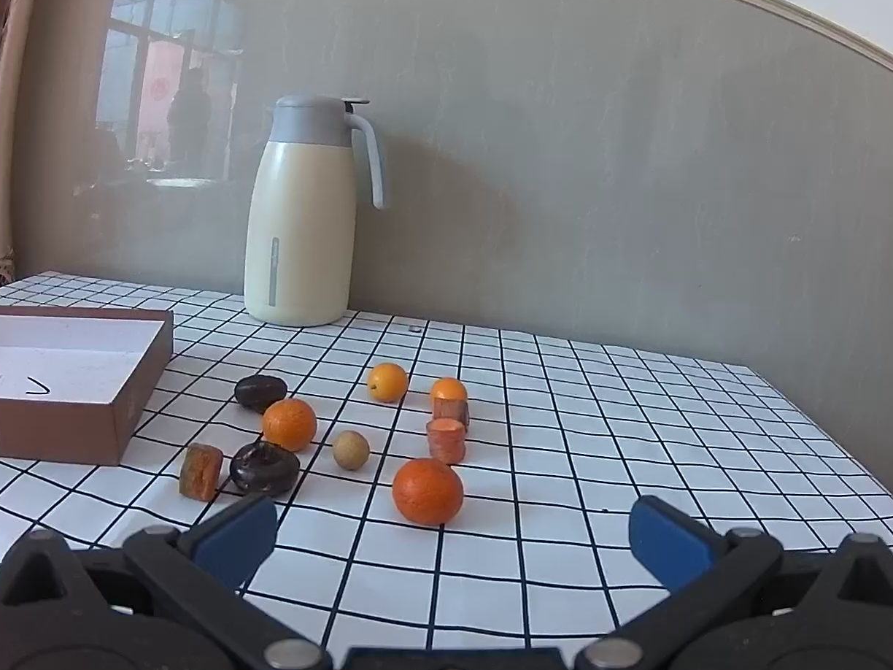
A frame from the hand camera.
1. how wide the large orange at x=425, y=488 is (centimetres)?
approximately 4.1 cm
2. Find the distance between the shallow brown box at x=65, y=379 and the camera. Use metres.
approximately 0.397 m
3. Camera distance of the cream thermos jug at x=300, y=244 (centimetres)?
approximately 58.8 cm
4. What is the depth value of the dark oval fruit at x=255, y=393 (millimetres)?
approximately 409 mm
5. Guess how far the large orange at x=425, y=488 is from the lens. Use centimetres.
approximately 30.7 cm
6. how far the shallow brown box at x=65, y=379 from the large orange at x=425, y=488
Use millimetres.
approximately 350 mm
